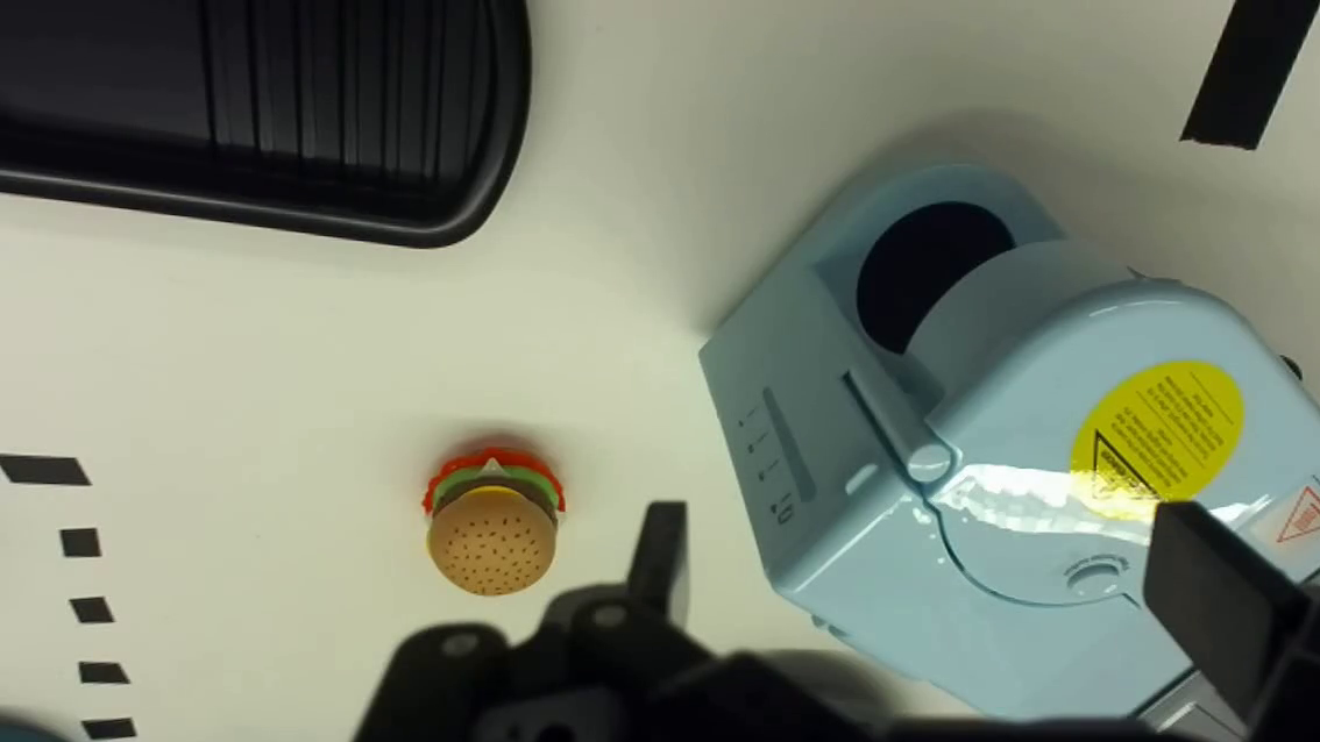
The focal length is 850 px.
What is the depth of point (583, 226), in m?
0.436
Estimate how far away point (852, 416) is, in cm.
32.2
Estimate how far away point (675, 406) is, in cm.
50.3
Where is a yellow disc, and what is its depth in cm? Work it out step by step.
Position in the image: (1161, 432)
Edge pixels: (1089, 507), (1224, 372)
Size in the image = sqrt((1224 - 1089)^2 + (507 - 372)^2) = 191 px
Real size: about 6.4 cm
Distance = focal length * real size / size in the image = 850 * 6.4 / 191 = 28.5 cm
